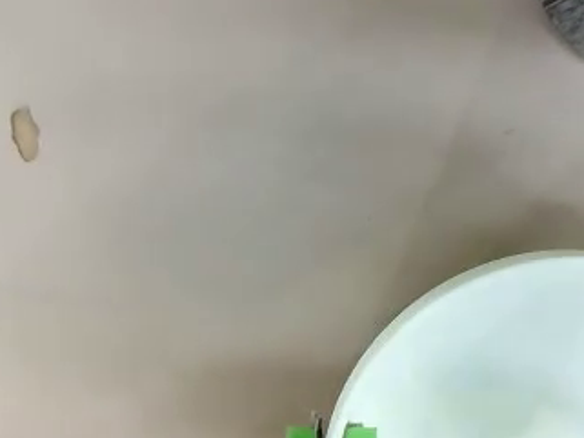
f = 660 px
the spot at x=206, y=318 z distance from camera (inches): 7.5
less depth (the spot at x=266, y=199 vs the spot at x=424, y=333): spot at x=424, y=333
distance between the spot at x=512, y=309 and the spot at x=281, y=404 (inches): 3.1
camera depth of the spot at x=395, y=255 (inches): 6.9
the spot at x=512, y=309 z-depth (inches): 5.7
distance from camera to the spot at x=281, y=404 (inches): 7.5
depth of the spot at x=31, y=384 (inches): 8.1
